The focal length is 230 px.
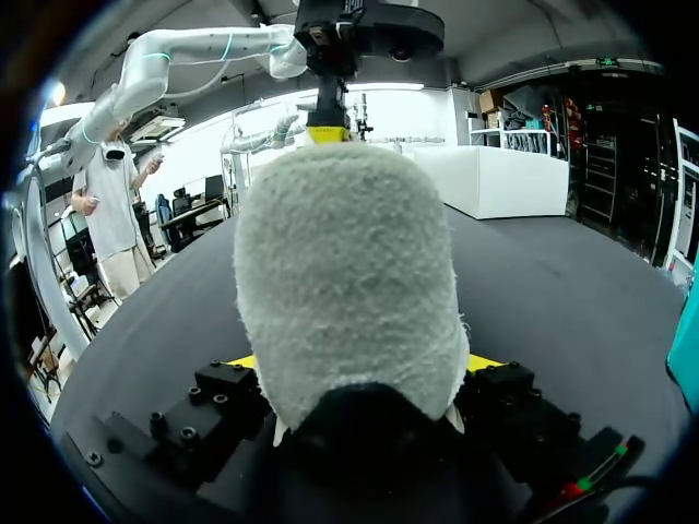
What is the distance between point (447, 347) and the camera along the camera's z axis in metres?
0.06

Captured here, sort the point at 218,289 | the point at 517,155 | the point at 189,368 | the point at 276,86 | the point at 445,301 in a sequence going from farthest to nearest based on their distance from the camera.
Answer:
the point at 276,86, the point at 517,155, the point at 218,289, the point at 189,368, the point at 445,301

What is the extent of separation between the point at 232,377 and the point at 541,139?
12.108ft

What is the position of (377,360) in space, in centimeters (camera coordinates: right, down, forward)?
(0.3, 2.4, 5.7)

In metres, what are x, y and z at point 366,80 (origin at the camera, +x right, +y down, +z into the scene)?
(0.009, -3.717, 3.398)

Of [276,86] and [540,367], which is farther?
[276,86]

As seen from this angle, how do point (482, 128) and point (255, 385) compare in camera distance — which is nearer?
point (255, 385)

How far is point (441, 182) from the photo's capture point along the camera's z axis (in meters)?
0.51

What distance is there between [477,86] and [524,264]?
17.878 feet

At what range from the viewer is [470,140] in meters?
3.95

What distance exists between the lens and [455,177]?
437 millimetres

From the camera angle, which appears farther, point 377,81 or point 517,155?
point 377,81

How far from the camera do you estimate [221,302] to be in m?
0.22

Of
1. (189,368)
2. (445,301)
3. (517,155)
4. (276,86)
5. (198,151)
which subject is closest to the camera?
(445,301)

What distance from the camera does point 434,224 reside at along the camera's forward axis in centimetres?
6.1

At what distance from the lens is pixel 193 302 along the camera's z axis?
0.22 meters

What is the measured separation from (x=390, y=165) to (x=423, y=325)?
4.4 cm

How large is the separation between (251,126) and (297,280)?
6.798 feet

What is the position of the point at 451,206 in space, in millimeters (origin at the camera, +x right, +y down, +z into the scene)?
(199, -143, 493)

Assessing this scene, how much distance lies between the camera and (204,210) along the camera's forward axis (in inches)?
62.56

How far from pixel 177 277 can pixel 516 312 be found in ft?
1.54

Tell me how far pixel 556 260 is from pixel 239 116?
2.40 m

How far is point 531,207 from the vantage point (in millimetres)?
390
